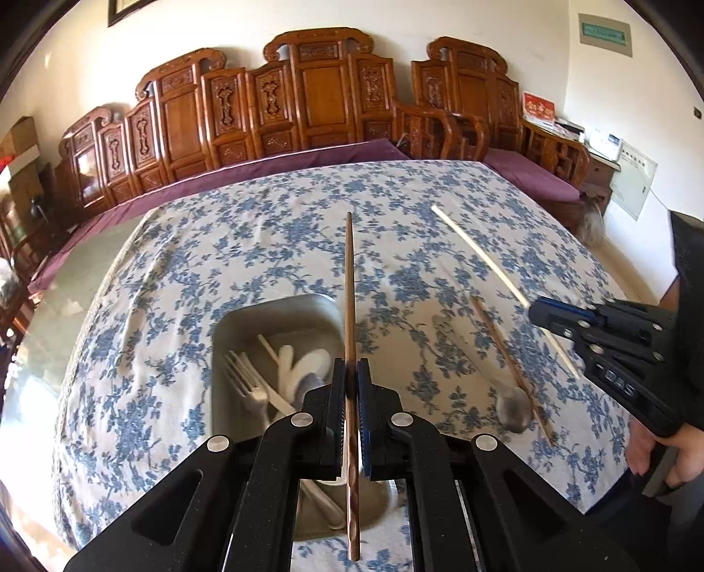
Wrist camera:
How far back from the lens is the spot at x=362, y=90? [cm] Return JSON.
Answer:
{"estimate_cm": 100.6}
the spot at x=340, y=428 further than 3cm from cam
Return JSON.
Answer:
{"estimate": true}
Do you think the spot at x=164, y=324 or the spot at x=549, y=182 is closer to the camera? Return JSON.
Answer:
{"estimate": "spot at x=164, y=324"}
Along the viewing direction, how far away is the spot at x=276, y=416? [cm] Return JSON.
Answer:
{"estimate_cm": 21.4}
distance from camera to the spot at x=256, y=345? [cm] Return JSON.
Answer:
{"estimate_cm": 27.8}
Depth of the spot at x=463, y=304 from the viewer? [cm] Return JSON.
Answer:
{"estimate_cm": 31.5}
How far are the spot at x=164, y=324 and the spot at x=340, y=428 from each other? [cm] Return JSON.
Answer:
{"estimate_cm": 34.1}
